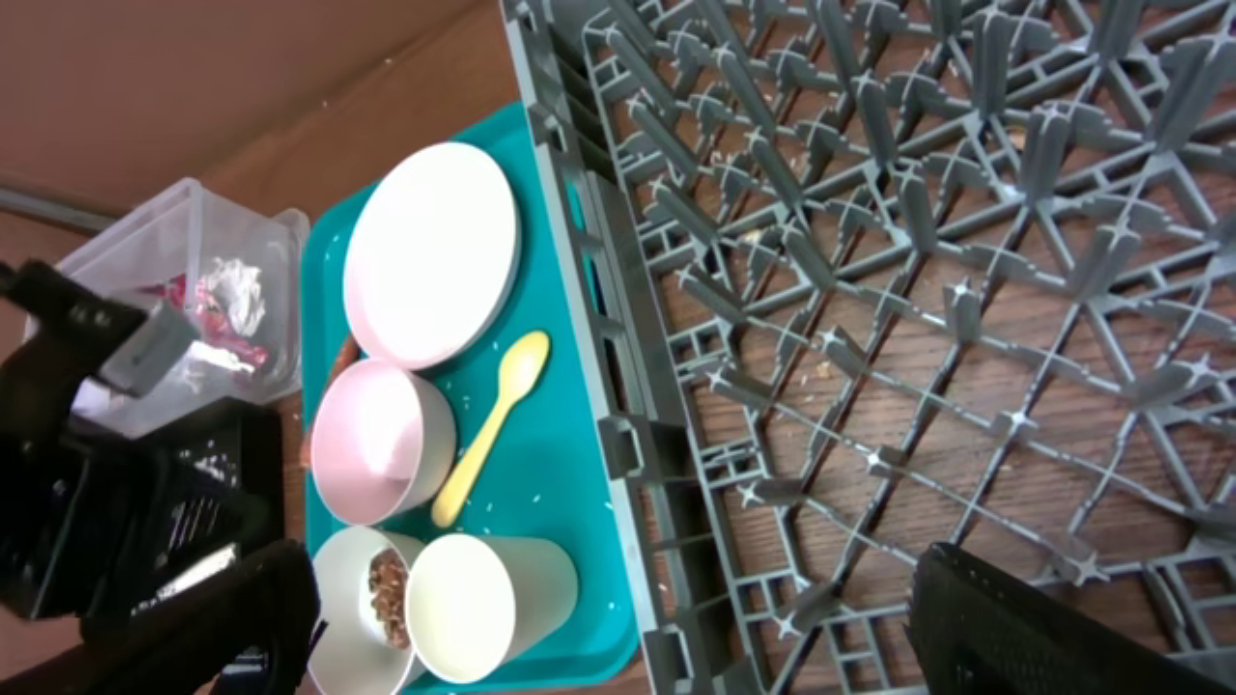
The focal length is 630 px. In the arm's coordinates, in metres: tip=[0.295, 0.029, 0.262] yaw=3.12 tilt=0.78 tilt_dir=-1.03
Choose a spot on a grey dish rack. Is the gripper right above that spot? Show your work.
Grey dish rack: pixel (927, 290)
Spot straight below the gripper: (855, 507)
Gap right in the picture: about 0.044 m
Gap up in the picture: about 0.111 m
Picture right, in the arm's axes = (cos(yaw), sin(yaw)) = (cos(3.12), sin(3.12)) = (-1.000, 0.022)
Picture up, in the arm's axes = (-sin(yaw), cos(yaw)) = (-0.022, -1.000)
Move = gap right * picture right + gap up * picture up = 0.044 * (-1.000, 0.022) + 0.111 * (-0.022, -1.000) = (-0.046, -0.110) m
Target = tip + move = (0.295, 0.029) + (-0.046, -0.110) = (0.249, -0.081) m
Length of the move = sqrt((-0.046)^2 + (-0.110)^2) = 0.119 m
Lined up (within 0.02 m)? 0.119 >= 0.02, so no
